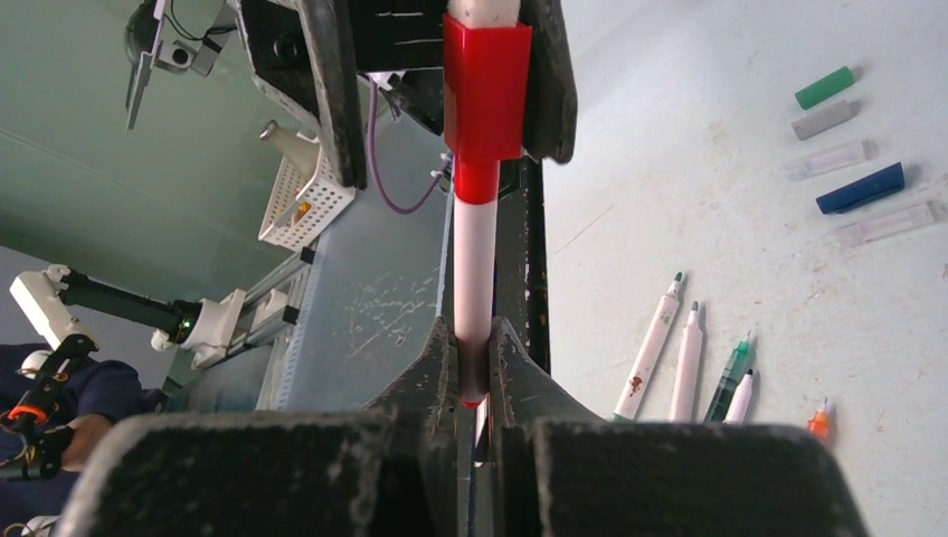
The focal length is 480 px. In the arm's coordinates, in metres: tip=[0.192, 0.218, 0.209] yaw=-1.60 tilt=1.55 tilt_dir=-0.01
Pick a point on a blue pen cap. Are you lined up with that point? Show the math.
Blue pen cap: pixel (880, 184)
Spot straight below the gripper: (733, 461)
Offset right in the picture ≈ 0.125 m
Offset up in the picture ≈ 0.120 m
Picture right, in the arm's axes = (cos(yaw), sin(yaw)) = (cos(-1.60), sin(-1.60)) = (-0.029, -1.000)
Picture up, in the arm's axes = (-sin(yaw), cos(yaw)) = (1.000, -0.029)
Move = offset right × picture right + offset up × picture up = 0.125 × (-0.029, -1.000) + 0.120 × (1.000, -0.029) = (0.116, -0.128) m
Target = tip + move = (0.192, 0.218) + (0.116, -0.128) = (0.308, 0.090) m
Length of the move = √(0.116² + (-0.128)²) = 0.173 m
Lined up (within 0.02 m)? 0.173 ≥ 0.02, so no
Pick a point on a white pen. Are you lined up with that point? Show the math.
White pen: pixel (633, 391)
Spot straight below the gripper: (733, 461)
Offset right in the picture ≈ -0.046 m
Offset up in the picture ≈ 0.053 m
Picture right, in the arm's axes = (cos(yaw), sin(yaw)) = (cos(-1.60), sin(-1.60)) = (-0.029, -1.000)
Picture up, in the arm's axes = (-sin(yaw), cos(yaw)) = (1.000, -0.029)
Move = offset right × picture right + offset up × picture up = -0.046 × (-0.029, -1.000) + 0.053 × (1.000, -0.029) = (0.054, 0.044) m
Target = tip + move = (0.192, 0.218) + (0.054, 0.044) = (0.246, 0.262) m
Length of the move = √(0.054² + 0.044²) = 0.070 m
Lined up (within 0.02 m)? 0.070 ≥ 0.02, so no
